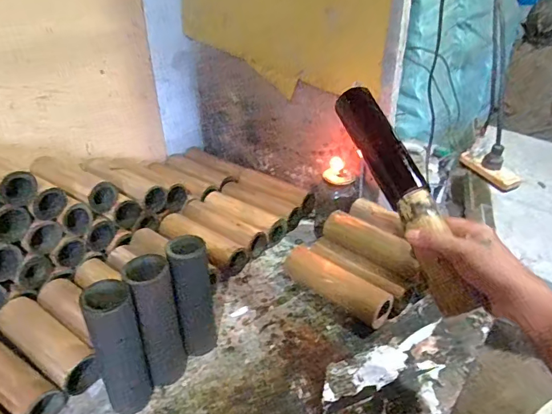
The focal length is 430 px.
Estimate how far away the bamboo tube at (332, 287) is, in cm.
68.2
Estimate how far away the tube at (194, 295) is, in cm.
57.5
